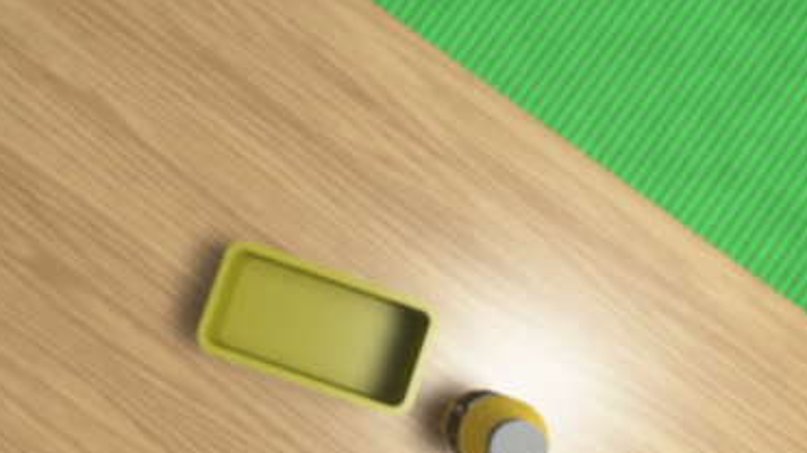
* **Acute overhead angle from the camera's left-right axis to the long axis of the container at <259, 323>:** 18 degrees
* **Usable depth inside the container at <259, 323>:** 0.06 metres
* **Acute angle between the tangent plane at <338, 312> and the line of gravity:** 90 degrees
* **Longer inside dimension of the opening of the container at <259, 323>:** 0.12 metres
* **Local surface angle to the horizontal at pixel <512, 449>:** 0 degrees
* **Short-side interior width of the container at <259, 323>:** 0.06 metres
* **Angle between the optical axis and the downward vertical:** 10 degrees
